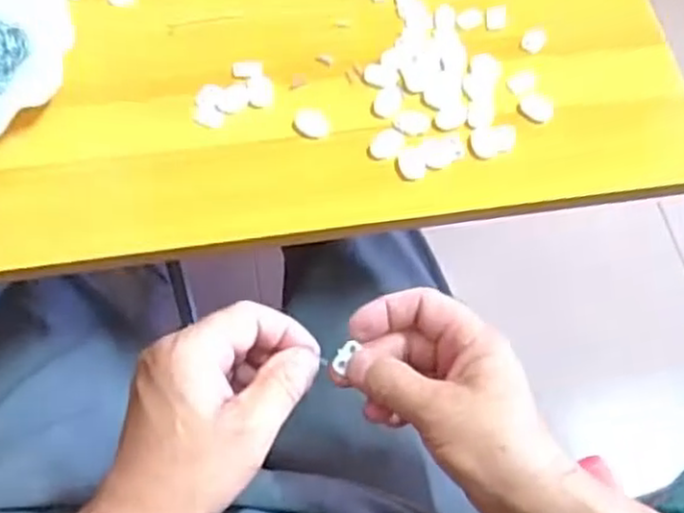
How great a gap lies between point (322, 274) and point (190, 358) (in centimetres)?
24.3

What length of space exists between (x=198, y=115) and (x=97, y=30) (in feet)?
0.312

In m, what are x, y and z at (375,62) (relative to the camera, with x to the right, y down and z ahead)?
(0.024, -0.135, 0.529)

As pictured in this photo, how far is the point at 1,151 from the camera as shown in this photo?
49.9cm

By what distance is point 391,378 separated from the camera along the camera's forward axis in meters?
0.367

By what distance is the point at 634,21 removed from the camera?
0.544 metres

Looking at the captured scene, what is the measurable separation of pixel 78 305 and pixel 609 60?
0.438 m

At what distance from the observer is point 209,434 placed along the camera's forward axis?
33.1cm

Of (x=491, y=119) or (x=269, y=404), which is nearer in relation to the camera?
(x=269, y=404)

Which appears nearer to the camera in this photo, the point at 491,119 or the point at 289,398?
the point at 289,398

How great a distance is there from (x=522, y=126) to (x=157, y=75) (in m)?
0.251

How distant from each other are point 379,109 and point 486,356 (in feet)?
0.701

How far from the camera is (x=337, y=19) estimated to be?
0.552m

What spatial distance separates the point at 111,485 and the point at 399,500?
0.610 feet

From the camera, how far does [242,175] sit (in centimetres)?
50.5

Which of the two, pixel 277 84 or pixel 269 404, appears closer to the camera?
pixel 269 404

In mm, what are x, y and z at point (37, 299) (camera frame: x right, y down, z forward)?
(-233, 34, 584)

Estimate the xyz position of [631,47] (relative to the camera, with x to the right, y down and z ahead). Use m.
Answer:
(0.209, -0.150, 0.527)

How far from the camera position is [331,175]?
497 mm

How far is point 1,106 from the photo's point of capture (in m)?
0.512

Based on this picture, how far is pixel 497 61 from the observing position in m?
0.525
